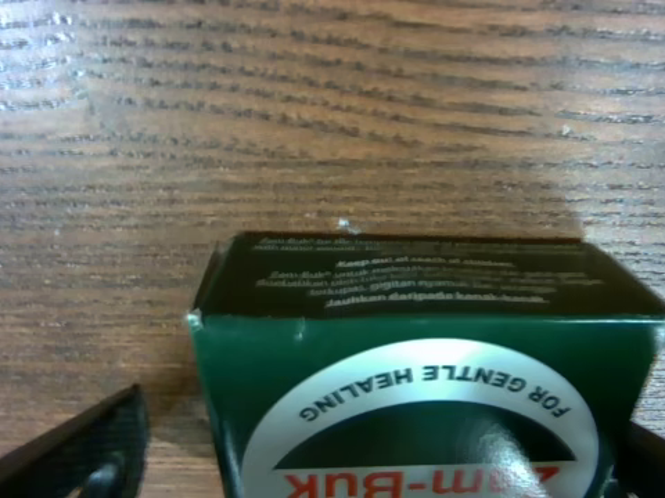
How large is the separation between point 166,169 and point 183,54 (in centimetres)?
1.9

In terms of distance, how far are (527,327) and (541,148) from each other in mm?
33

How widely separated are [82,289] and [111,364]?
18 millimetres

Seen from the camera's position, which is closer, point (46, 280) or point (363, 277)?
point (363, 277)

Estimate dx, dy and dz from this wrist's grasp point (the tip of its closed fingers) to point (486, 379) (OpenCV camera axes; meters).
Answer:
(0.016, -0.016, -0.033)

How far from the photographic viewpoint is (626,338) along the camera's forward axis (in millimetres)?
59

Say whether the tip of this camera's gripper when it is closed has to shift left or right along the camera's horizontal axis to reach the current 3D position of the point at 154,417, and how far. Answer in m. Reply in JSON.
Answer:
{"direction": "left", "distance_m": 0.045}

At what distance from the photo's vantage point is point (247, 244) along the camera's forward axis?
0.078 m

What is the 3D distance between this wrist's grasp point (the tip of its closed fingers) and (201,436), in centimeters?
3.8

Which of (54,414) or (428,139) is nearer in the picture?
(428,139)

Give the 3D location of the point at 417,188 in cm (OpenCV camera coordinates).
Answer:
(1.5, -1.0, 7.7)

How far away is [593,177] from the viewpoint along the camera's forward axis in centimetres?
7.5

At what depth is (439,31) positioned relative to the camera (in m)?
0.067

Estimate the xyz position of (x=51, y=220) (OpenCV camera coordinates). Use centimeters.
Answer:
(-5.0, -0.5, 8.3)

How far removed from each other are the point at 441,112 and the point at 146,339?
0.072m

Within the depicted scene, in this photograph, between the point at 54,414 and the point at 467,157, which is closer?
the point at 467,157

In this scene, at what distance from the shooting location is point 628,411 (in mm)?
64

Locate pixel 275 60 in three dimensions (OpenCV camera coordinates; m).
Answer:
(-0.009, -0.029, 0.070)

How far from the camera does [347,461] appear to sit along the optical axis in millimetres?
68

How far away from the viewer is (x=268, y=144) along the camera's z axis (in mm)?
75

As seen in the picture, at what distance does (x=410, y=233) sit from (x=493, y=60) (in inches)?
1.24

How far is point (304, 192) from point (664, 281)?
0.072 metres

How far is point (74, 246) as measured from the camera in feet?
0.279

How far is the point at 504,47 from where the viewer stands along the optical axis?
0.222 feet
